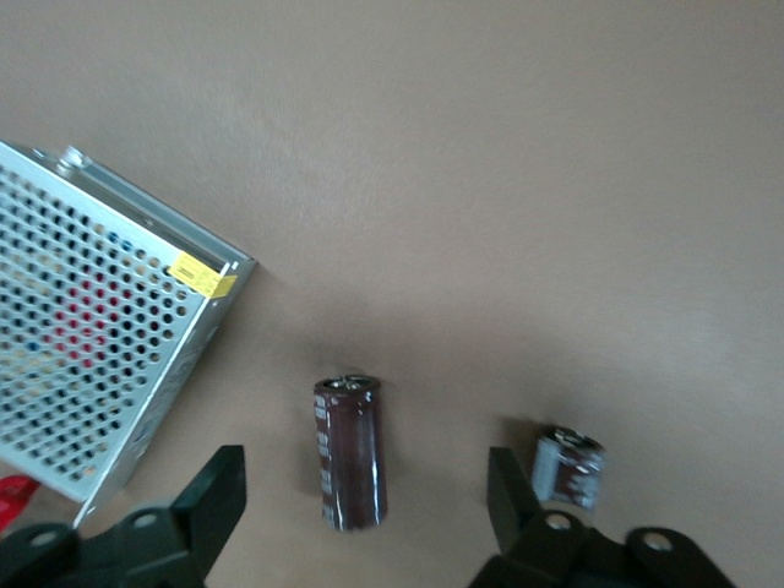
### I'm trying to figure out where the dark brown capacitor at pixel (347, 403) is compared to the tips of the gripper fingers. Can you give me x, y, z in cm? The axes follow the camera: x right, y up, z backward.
(-1.0, 1.9, -3.1)

